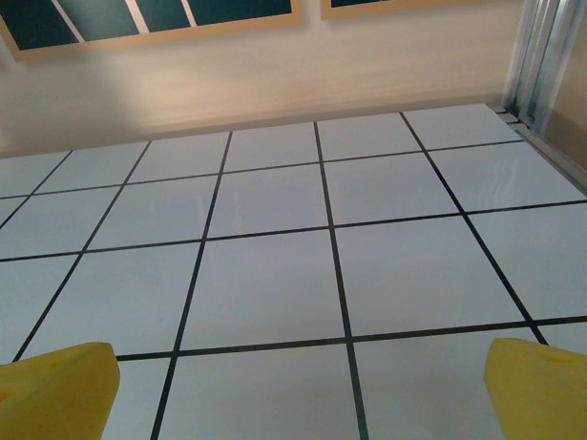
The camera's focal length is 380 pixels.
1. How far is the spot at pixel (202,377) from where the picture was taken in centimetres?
20.1 centimeters.
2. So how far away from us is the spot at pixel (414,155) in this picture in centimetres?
35.9 centimeters.
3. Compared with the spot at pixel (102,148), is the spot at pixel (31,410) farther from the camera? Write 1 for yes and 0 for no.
0
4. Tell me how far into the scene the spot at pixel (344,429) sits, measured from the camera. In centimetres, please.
17.3 centimeters.
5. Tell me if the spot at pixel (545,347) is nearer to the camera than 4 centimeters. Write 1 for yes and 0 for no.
0
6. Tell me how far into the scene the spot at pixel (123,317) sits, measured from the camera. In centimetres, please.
24.1 centimeters.
